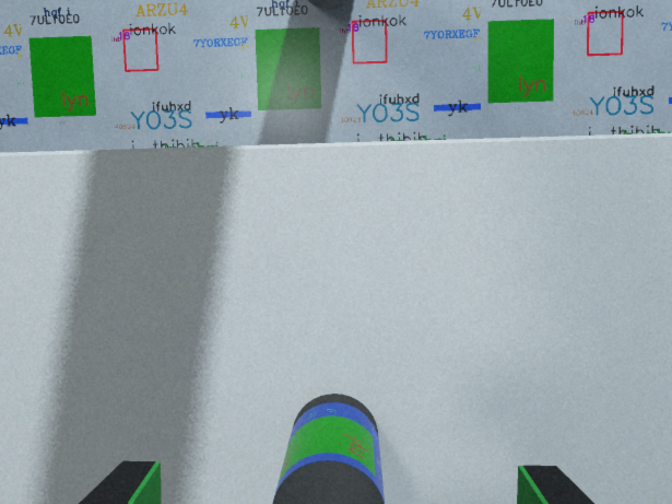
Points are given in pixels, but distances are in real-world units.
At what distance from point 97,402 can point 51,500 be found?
65 millimetres

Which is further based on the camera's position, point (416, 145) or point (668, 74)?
point (668, 74)

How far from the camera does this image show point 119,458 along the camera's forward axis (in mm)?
359

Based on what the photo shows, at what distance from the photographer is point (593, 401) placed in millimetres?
347

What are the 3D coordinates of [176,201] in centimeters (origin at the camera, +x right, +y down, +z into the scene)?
(-8.7, -2.7, 34.3)

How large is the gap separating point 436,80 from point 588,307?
708 millimetres

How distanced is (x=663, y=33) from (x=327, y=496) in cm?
98.1

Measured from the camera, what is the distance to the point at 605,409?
34.7 centimetres

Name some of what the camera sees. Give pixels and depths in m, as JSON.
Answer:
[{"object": "bottle", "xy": [331, 461], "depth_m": 0.263}]

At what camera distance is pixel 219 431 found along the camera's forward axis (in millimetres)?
355

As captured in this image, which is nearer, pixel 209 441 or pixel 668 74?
pixel 209 441

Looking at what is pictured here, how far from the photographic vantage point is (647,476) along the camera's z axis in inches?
13.80

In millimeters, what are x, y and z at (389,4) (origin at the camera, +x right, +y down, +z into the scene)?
(83, -381, 975)

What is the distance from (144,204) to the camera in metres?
0.344

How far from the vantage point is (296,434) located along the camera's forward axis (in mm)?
312

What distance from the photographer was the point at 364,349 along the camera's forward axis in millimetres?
348

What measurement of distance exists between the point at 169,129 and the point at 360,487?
0.853 metres
